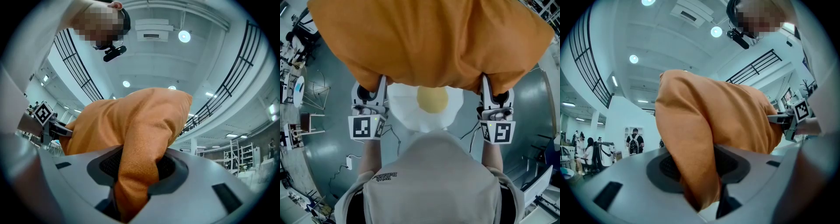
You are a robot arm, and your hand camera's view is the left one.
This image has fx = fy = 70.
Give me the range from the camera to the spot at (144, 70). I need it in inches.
165 in
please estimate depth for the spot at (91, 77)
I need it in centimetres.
317 cm
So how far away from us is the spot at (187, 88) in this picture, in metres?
4.27 m
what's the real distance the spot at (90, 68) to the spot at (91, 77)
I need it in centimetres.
53 cm
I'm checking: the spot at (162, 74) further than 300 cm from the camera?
yep
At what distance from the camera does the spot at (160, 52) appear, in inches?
116 in
